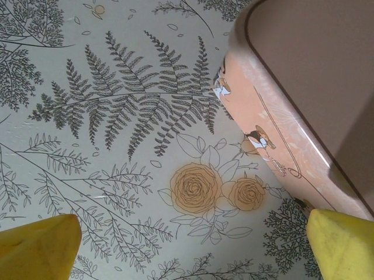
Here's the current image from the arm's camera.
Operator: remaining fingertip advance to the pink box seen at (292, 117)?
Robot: Approximately 23 mm.
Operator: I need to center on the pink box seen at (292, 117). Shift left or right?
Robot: Right.
